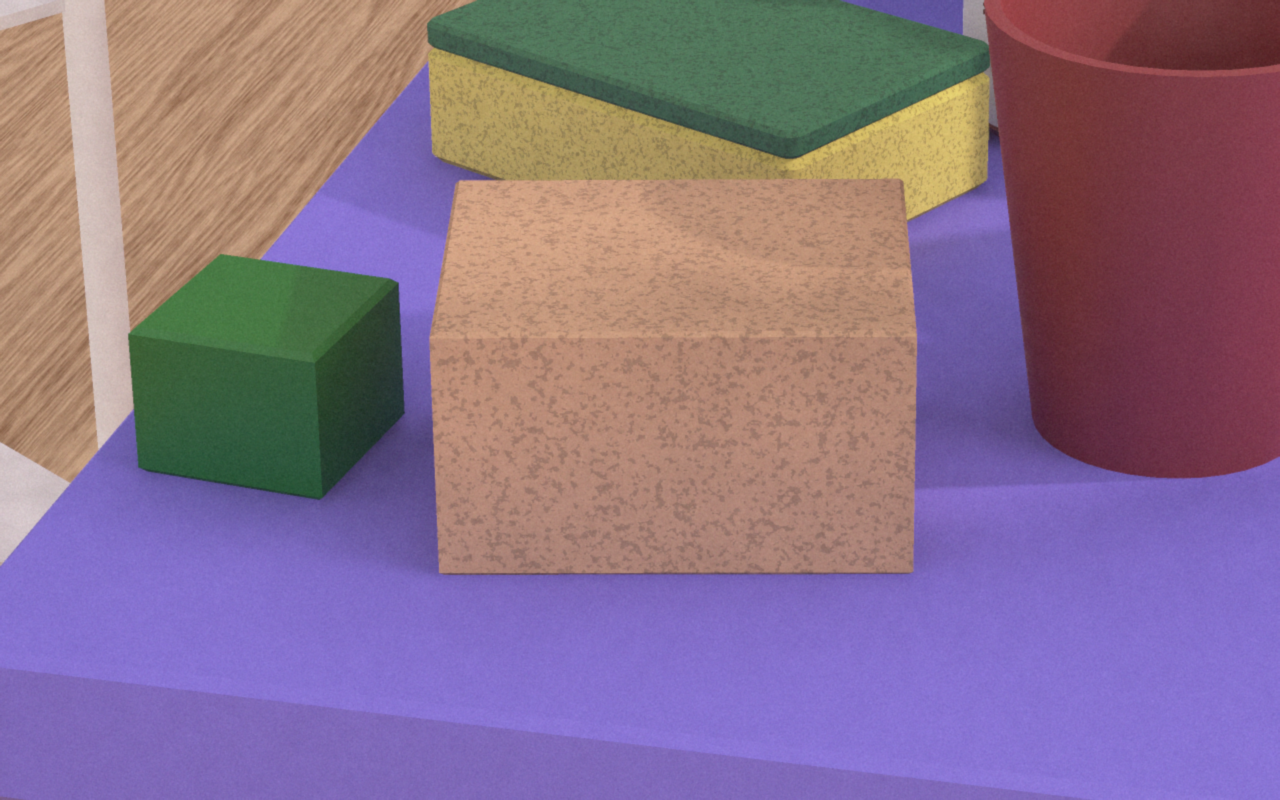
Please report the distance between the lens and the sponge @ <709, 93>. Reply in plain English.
It's 0.827 m away.
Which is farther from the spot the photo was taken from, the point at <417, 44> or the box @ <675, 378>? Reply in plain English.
The point at <417, 44> sits farther back.
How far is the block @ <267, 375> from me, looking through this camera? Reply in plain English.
It's about 0.728 m away.
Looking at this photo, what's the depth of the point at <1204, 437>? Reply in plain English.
0.735 m from the camera.
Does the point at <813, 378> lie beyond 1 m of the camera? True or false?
false
